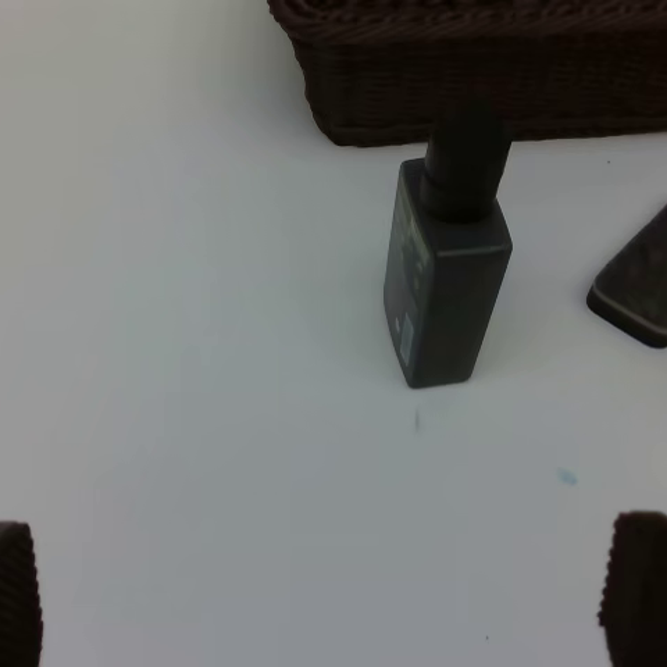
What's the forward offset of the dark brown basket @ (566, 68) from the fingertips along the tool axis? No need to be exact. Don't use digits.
Thirty-eight centimetres
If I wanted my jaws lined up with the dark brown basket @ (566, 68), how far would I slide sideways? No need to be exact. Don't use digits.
Right: fifteen centimetres
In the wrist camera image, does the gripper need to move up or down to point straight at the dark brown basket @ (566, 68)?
Up
